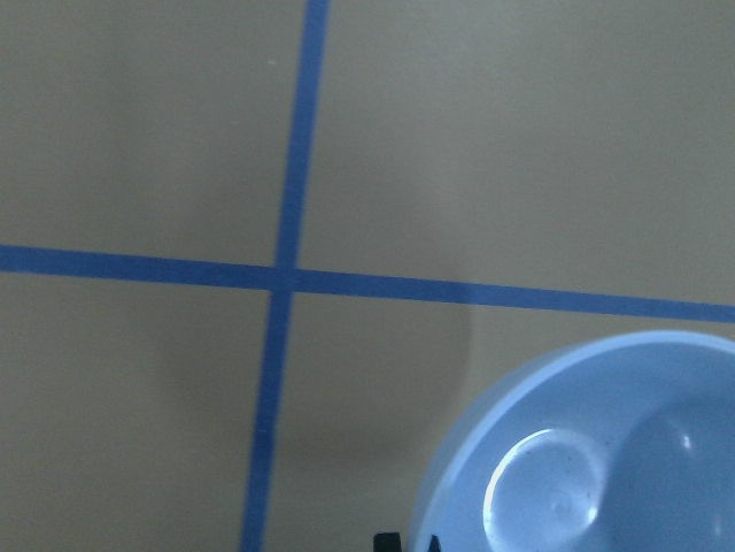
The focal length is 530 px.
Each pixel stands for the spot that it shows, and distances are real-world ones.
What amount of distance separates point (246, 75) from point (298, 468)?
0.167 metres

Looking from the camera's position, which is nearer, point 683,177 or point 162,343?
point 162,343

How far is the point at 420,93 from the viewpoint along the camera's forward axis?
241mm

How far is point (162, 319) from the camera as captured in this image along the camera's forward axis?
213 mm

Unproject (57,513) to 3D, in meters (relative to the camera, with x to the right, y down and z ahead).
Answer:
(-0.120, 0.091, 0.205)

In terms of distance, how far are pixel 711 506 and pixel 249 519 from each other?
0.176m

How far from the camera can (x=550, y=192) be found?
0.867 feet

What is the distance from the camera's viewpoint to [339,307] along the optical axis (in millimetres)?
233

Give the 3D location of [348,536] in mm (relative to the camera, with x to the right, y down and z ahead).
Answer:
(-9, 116, 239)

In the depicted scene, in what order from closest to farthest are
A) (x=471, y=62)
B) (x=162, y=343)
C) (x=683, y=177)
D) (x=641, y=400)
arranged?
(x=641, y=400)
(x=162, y=343)
(x=471, y=62)
(x=683, y=177)

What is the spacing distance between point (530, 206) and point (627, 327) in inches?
3.42

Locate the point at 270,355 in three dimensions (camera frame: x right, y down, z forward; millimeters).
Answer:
(-41, 33, 226)

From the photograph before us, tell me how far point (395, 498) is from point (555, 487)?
3.03 inches

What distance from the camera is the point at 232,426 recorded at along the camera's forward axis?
0.731ft

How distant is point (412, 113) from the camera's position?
241 millimetres

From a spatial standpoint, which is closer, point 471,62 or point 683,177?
point 471,62

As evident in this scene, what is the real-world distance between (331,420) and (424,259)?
8.3cm

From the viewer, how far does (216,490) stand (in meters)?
0.222

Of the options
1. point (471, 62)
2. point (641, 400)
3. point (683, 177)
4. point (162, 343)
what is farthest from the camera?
point (683, 177)

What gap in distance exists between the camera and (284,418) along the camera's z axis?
0.228m

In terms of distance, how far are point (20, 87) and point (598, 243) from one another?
0.264 metres

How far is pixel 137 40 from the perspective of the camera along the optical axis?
0.677ft
